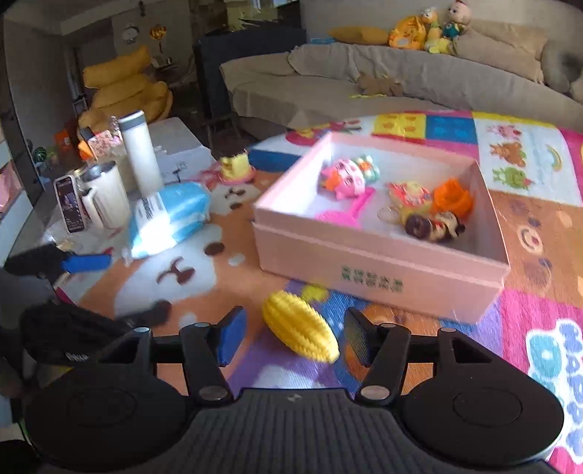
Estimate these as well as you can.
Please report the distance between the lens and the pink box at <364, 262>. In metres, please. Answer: It's about 0.194 m away.
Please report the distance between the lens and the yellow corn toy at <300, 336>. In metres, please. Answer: It's about 0.172 m away.
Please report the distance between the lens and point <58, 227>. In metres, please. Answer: It's about 0.585 m away.
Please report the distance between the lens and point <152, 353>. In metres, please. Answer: It's about 0.071 m away.
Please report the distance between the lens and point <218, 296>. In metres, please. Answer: It's about 0.237 m away.
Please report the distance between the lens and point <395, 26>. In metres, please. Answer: It's about 1.323 m away.
